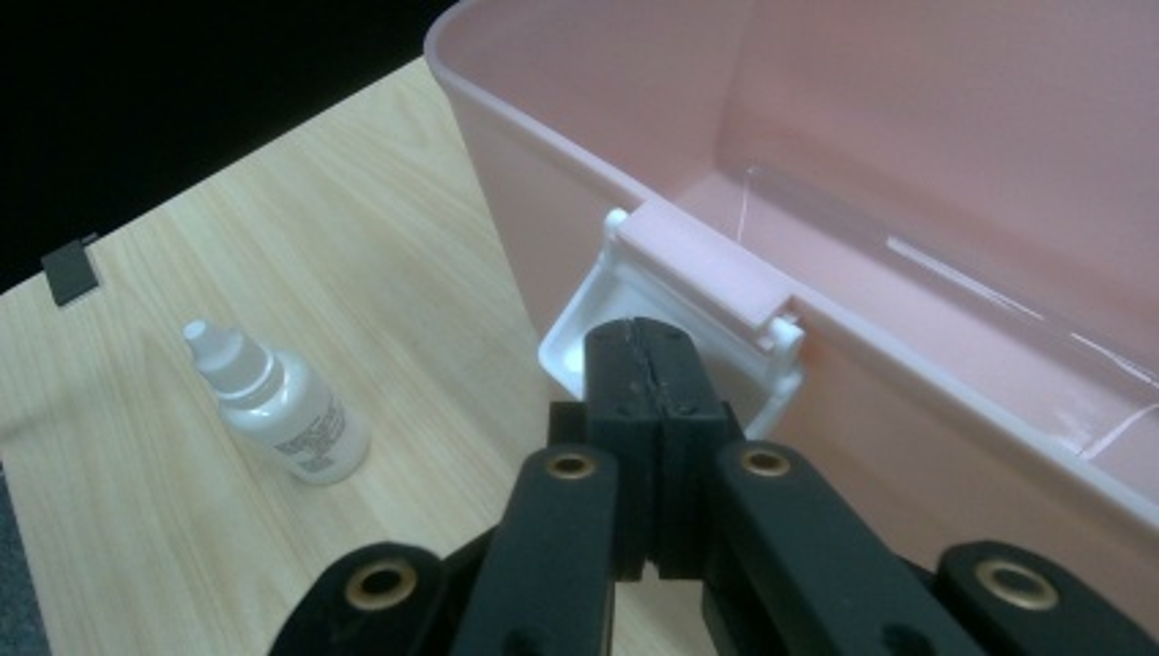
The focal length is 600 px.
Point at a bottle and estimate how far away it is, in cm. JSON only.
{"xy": [280, 408], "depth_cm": 19.0}
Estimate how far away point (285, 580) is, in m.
0.209
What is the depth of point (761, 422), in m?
0.089
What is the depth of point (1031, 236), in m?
0.225
